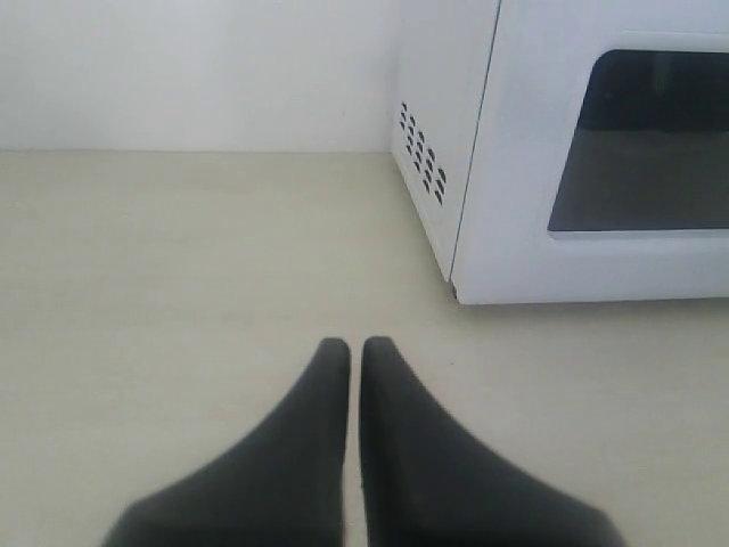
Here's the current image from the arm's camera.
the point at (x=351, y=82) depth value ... 61cm
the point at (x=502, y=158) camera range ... 35cm
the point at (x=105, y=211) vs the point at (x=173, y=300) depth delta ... 10cm
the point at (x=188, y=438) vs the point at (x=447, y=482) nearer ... the point at (x=447, y=482)
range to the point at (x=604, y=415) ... 35cm
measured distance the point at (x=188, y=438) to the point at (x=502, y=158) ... 25cm
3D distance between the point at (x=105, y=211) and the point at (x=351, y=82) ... 28cm
